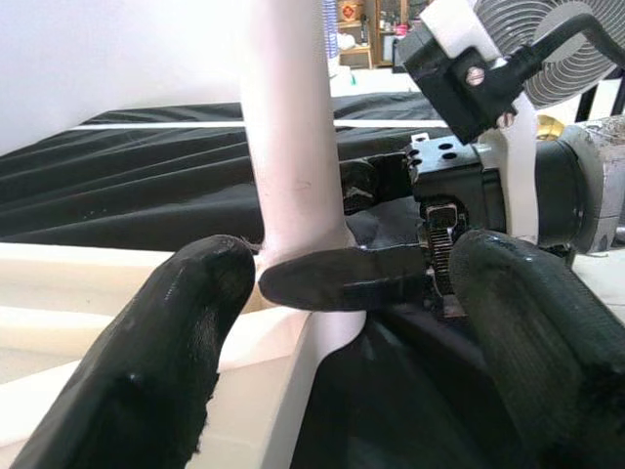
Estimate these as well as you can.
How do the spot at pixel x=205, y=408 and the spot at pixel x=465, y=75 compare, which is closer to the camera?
The spot at pixel x=205, y=408.
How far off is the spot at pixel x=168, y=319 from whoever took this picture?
6.4cm.
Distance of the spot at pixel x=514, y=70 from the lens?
11.8cm.
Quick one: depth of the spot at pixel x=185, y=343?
6.4cm.
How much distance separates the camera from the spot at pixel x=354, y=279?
13.6cm.
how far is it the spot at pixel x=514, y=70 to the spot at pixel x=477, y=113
1.5cm.
